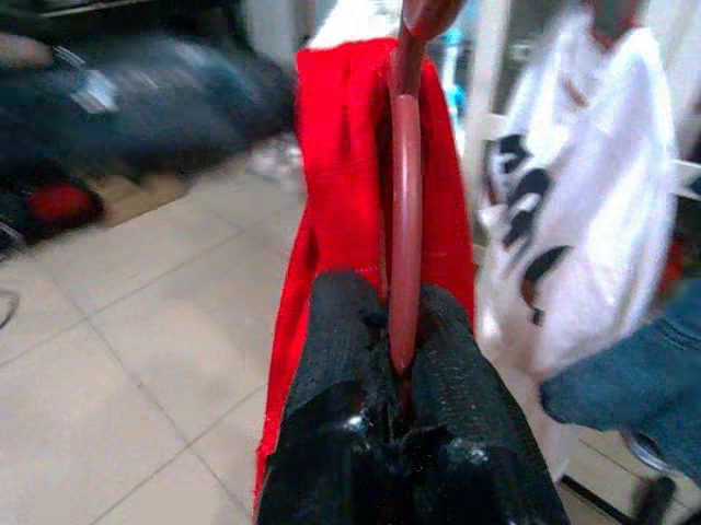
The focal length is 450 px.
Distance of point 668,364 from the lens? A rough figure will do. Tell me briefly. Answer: The camera's distance to point 668,364 comes out to 30 cm.
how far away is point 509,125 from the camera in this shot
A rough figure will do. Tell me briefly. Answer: Point 509,125 sits 53 cm from the camera.
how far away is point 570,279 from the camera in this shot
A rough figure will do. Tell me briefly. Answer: Point 570,279 has a depth from the camera of 38 cm.
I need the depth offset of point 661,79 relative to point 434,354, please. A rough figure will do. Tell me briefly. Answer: Relative to point 434,354, point 661,79 is further back by 24 cm.
